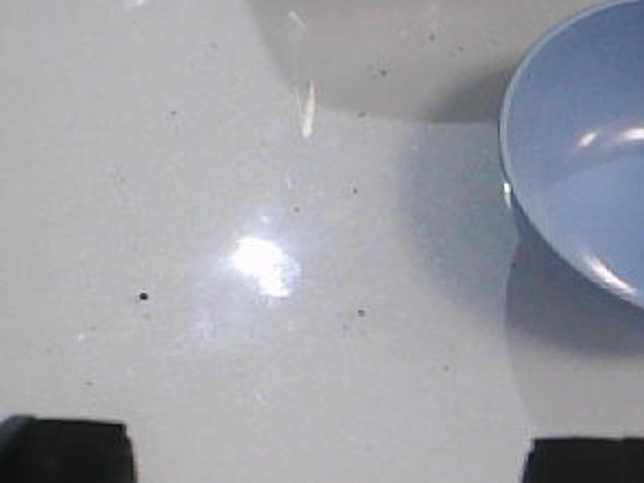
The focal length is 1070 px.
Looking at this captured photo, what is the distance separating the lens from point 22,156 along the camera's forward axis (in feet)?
1.35

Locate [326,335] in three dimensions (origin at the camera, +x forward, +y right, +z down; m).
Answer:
(0.371, 0.002, 0.033)

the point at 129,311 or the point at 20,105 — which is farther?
the point at 20,105

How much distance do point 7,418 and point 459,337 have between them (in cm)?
15.2

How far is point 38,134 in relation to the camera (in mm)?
418

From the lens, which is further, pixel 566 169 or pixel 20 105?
pixel 20 105

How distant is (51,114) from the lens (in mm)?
423

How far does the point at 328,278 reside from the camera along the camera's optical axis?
0.38 m

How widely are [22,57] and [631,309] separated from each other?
0.863ft

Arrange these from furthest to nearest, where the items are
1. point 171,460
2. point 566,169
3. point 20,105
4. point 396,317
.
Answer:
point 20,105 → point 566,169 → point 396,317 → point 171,460

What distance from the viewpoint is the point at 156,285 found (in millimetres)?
382

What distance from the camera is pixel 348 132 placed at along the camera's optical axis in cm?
41.8

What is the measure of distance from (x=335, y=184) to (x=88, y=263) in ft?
0.31

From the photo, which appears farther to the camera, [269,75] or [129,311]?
[269,75]

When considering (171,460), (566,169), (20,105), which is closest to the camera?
(171,460)

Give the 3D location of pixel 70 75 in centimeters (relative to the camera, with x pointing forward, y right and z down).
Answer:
(43.4, -10.1, -6.7)

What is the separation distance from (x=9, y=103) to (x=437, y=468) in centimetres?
22.0

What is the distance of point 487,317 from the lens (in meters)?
0.38

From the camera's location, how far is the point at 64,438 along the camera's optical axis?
11.0cm

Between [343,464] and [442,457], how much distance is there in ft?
0.11

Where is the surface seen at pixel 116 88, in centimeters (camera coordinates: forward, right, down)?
(43.0, -8.2, -6.1)

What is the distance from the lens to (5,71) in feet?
1.43

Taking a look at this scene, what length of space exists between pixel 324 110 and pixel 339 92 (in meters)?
0.01
